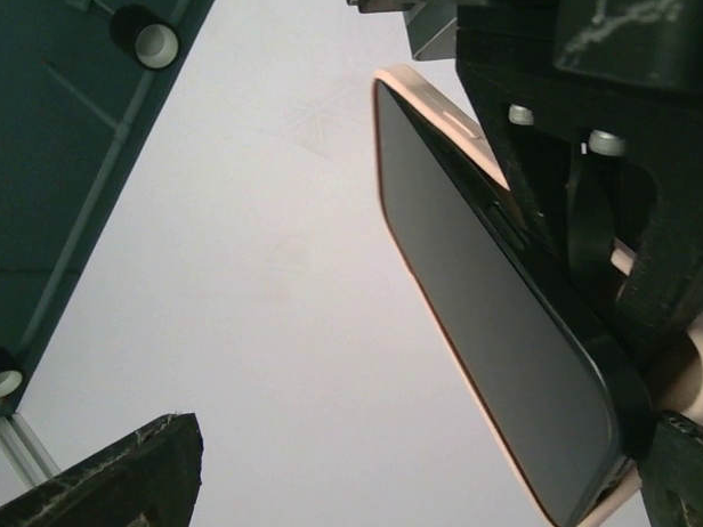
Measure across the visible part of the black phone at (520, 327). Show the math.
True size ~ 12.5 cm
Opposite edges: (375, 85), (615, 484)
Size in the image = sqrt((615 - 375)**2 + (484 - 85)**2) = 466 px
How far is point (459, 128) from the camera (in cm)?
12.7
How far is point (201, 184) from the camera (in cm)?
59.3
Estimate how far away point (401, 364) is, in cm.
49.2
